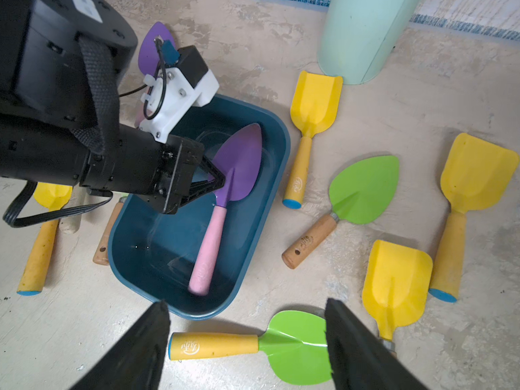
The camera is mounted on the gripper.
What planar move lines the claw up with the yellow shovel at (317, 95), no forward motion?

11.2 centimeters to the right / 4.8 centimeters up.

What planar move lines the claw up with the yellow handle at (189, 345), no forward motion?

6.4 centimeters to the left / 17.8 centimeters down.

